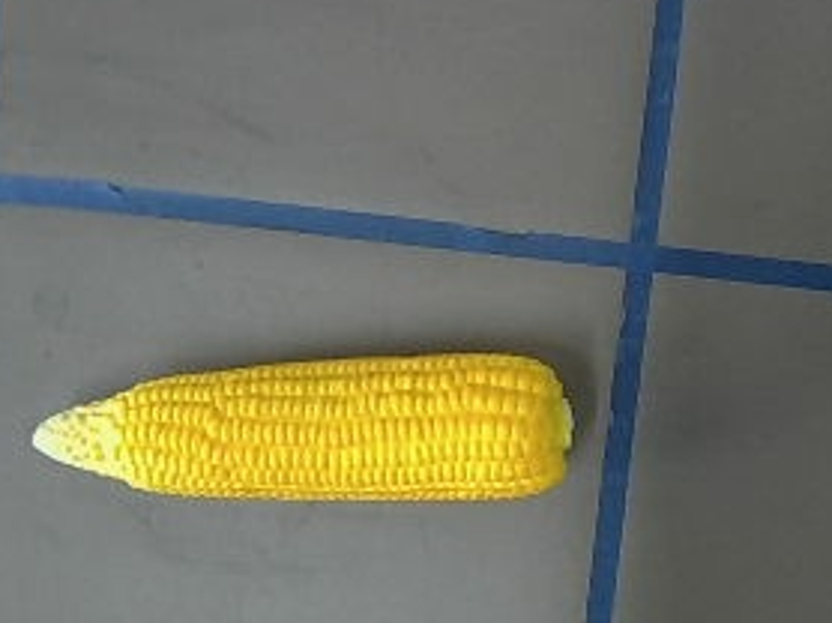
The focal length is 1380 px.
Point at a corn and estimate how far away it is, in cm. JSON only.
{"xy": [441, 426], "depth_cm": 45.5}
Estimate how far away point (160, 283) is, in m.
0.496
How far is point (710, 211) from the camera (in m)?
0.497
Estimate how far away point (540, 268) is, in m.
0.498
